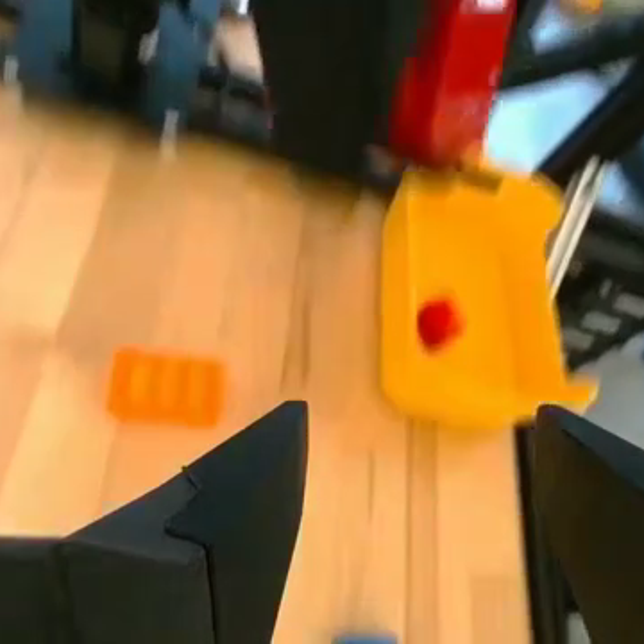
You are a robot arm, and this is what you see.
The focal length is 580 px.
<question>If I pad the canvas so the yellow bin located at x=469, y=226 ends up centred, which side needs the extra padding, left or right?</question>
<answer>right</answer>
<question>If air were blown at the yellow bin located at x=469, y=226 from the photo's middle outward, which way would the yellow bin located at x=469, y=226 be pushed, left or right?</question>
<answer>right</answer>
<question>With sorted(objs, key=lambda o: -o.x), would the orange two-by-four brick located at x=167, y=387 appear before or after a detection at the image's centre column?</question>
<answer>after</answer>
